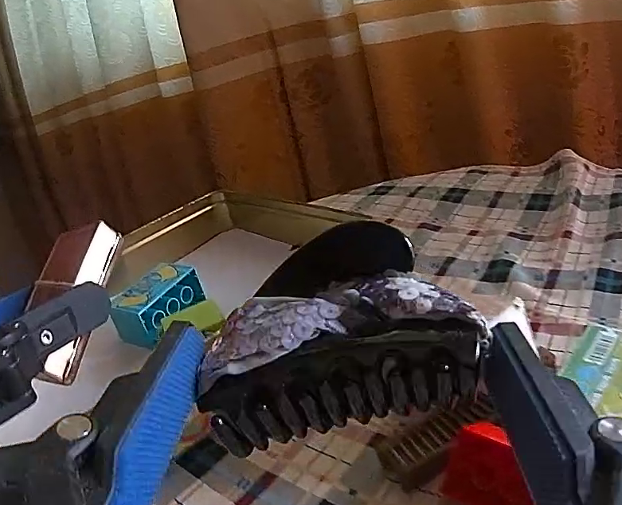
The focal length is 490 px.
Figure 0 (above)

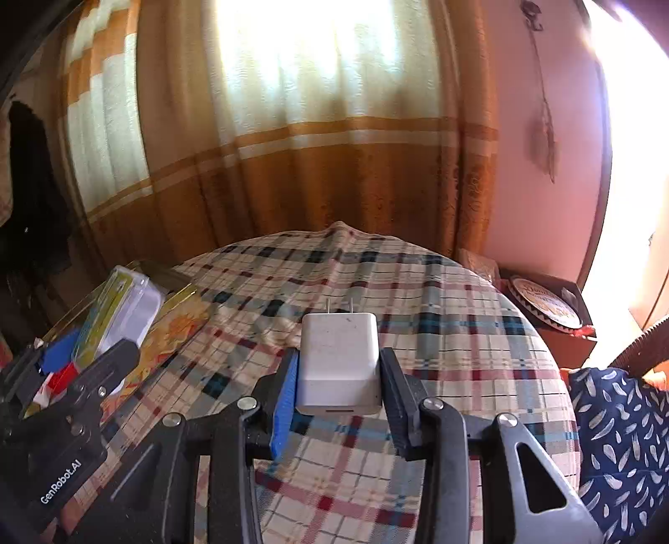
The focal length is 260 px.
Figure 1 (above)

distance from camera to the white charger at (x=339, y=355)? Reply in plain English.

In this image, the depth of the white charger at (x=339, y=355) is roughly 111 millimeters.

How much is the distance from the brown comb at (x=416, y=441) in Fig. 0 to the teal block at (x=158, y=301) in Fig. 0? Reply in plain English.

The vector from the brown comb at (x=416, y=441) in Fig. 0 to the teal block at (x=158, y=301) in Fig. 0 has a length of 200 millimeters.

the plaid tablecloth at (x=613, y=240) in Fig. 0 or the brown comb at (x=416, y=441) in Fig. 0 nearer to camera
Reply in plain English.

Between the plaid tablecloth at (x=613, y=240) in Fig. 0 and the brown comb at (x=416, y=441) in Fig. 0, the one that comes first in depth is the brown comb.

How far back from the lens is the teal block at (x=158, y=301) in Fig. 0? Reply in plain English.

By my estimate, the teal block at (x=158, y=301) in Fig. 0 is 327 millimeters from the camera.

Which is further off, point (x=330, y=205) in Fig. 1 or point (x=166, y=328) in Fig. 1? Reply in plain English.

Between point (x=330, y=205) in Fig. 1 and point (x=166, y=328) in Fig. 1, the greater distance from the camera belongs to point (x=330, y=205) in Fig. 1.

